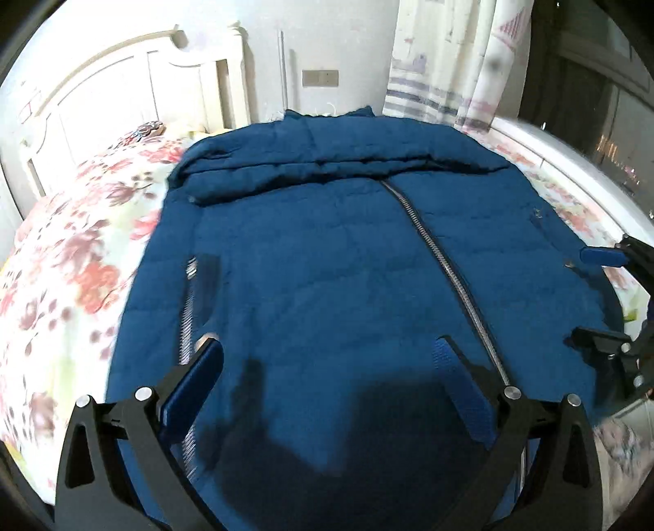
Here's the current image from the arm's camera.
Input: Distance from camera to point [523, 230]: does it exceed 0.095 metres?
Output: yes
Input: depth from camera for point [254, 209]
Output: 0.229 metres
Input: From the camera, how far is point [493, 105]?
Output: 0.496 metres
